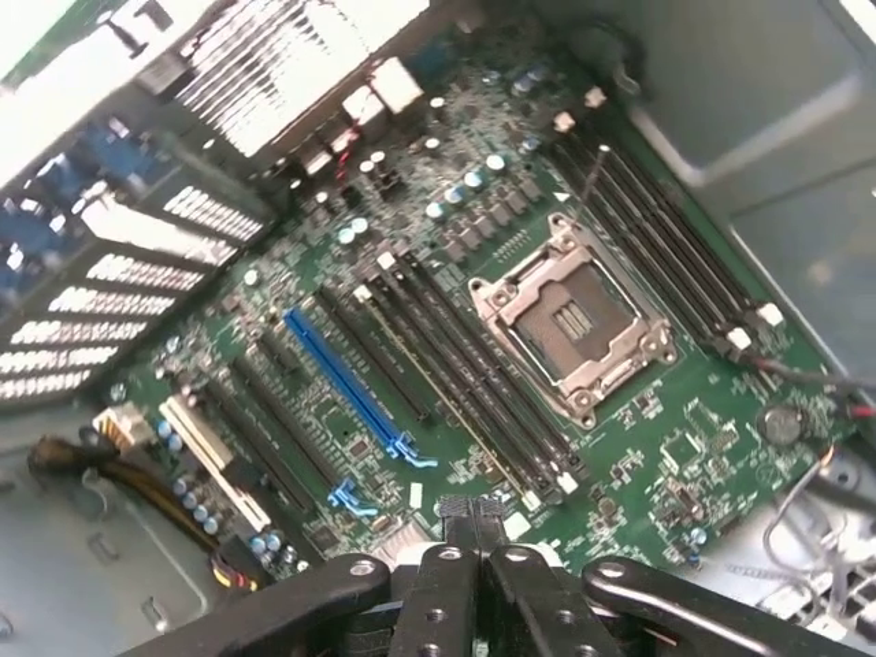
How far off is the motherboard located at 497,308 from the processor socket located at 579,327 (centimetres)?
~4.6 cm
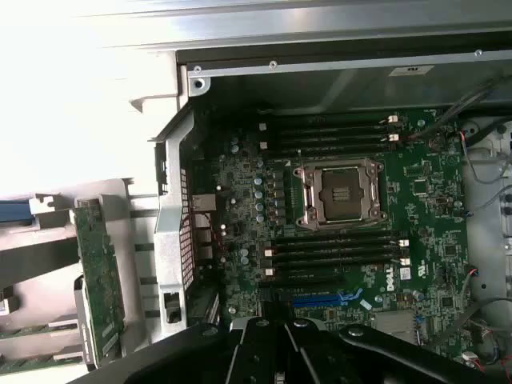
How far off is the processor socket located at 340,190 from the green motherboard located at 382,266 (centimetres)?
~9.9 cm
